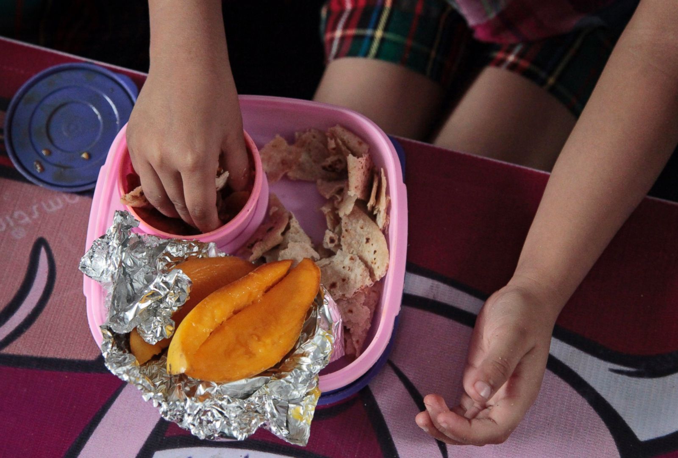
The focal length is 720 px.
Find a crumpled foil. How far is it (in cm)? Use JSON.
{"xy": [155, 323], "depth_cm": 35.3}
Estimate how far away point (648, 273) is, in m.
0.44
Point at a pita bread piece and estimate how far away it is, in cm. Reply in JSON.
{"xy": [365, 242], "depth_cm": 42.1}
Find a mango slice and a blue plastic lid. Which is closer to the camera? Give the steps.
Mango slice: pixel (259, 330), depth ~ 35.2 cm
Blue plastic lid: pixel (67, 124), depth ~ 45.0 cm
Comparison: 35.2 < 45.0
Closer: mango slice
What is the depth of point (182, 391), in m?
0.35
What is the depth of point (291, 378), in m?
0.36
